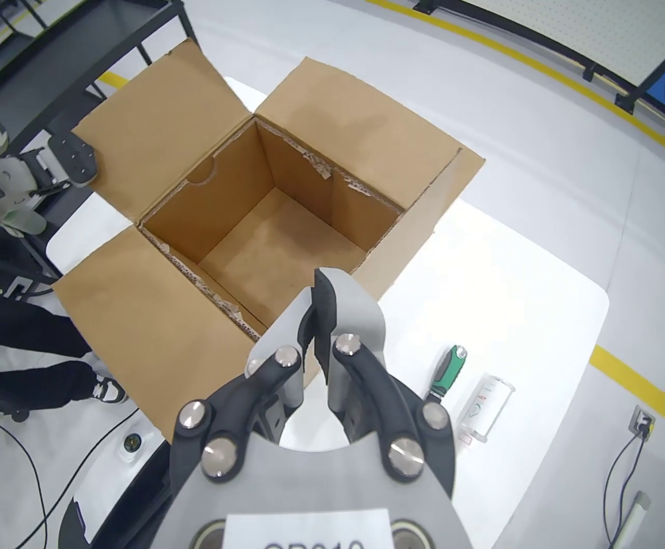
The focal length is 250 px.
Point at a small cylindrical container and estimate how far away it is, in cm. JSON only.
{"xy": [484, 407], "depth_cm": 35.9}
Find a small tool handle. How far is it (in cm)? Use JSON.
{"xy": [449, 366], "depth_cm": 38.3}
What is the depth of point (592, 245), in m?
1.115
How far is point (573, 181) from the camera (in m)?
1.226
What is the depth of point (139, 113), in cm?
31.2
